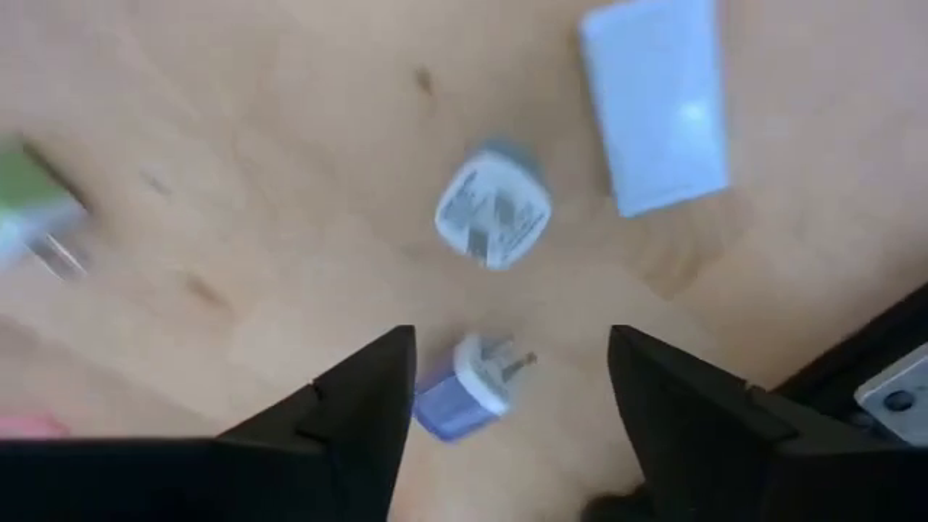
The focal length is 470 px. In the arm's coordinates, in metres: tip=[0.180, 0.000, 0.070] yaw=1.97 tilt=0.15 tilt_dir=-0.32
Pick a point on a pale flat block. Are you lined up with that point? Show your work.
Pale flat block: pixel (656, 100)
Spot straight below the gripper: (512, 259)
Offset right in the picture ≈ 0.041 m
Offset up in the picture ≈ 0.046 m
Picture right, in the arm's axes = (cos(yaw), sin(yaw)) = (cos(1.97), sin(1.97)) = (-0.389, 0.921)
Picture up, in the arm's axes = (-sin(yaw), cos(yaw)) = (-0.921, -0.389)
Move = offset right × picture right + offset up × picture up = 0.041 × (-0.389, 0.921) + 0.046 × (-0.921, -0.389) = (-0.058, 0.020) m
Target = tip + move = (0.180, 0.000) + (-0.058, 0.020) = (0.122, 0.020) m
Distance to move = √((-0.058)² + 0.020²) = 0.061 m
Lined up (within 0.02 m)? 0.061 ≥ 0.02, so no
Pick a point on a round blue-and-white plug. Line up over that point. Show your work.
Round blue-and-white plug: pixel (493, 210)
Spot straight below the gripper: (512, 259)
Offset right in the picture ≈ -0.006 m
Offset up in the picture ≈ 0.016 m
Picture right, in the arm's axes = (cos(yaw), sin(yaw)) = (cos(1.97), sin(1.97)) = (-0.389, 0.921)
Picture up, in the arm's axes = (-sin(yaw), cos(yaw)) = (-0.921, -0.389)
Move = offset right × picture right + offset up × picture up = -0.006 × (-0.389, 0.921) + 0.016 × (-0.921, -0.389) = (-0.012, -0.012) m
Target = tip + move = (0.180, 0.000) + (-0.012, -0.012) = (0.168, -0.012) m
Distance to move = √((-0.012)² + (-0.012)²) = 0.017 m
Already lined up (within 0.02 m)? 0.017 < 0.02, so yes
